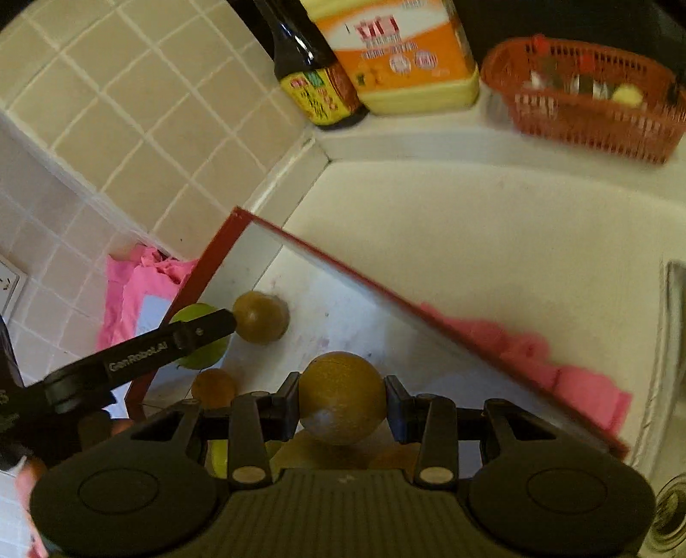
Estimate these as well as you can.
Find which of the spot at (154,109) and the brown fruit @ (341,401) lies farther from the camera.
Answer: the spot at (154,109)
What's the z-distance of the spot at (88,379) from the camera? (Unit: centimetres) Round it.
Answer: 12 centimetres
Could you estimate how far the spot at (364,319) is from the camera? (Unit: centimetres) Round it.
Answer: 23 centimetres
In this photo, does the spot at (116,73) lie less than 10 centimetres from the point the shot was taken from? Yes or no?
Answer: no
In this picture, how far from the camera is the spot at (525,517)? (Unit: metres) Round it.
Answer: 0.04 metres
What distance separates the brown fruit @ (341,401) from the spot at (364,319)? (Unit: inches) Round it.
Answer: 5 inches
